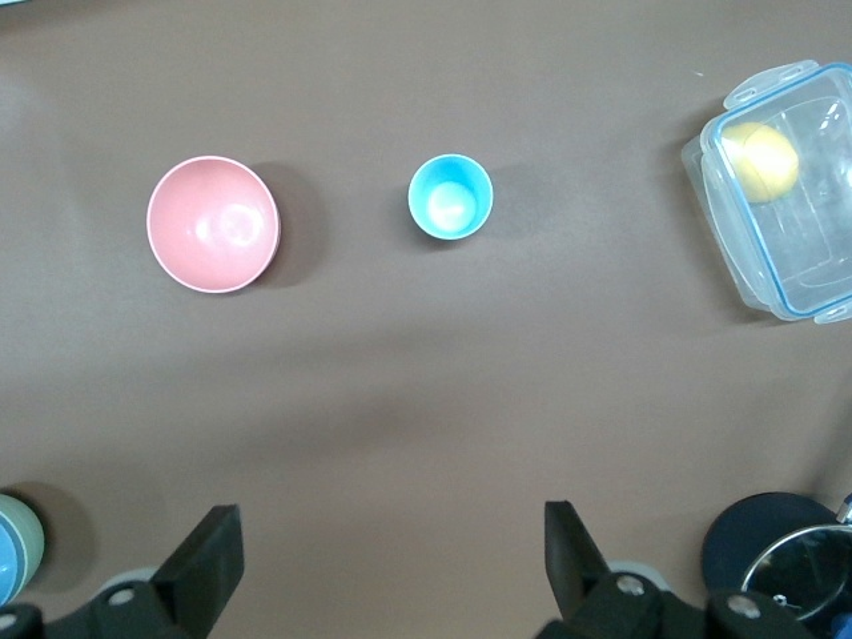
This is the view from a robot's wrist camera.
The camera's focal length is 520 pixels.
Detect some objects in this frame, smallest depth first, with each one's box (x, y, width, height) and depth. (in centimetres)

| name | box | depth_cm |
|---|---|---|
| yellow ball | [722, 122, 77, 82] | 48.9 |
| black pot | [702, 493, 150, 143] | 48.9 |
| clear plastic container | [683, 61, 169, 262] | 49.3 |
| light blue cup | [409, 154, 85, 86] | 53.6 |
| pink bowl | [148, 156, 132, 137] | 54.1 |

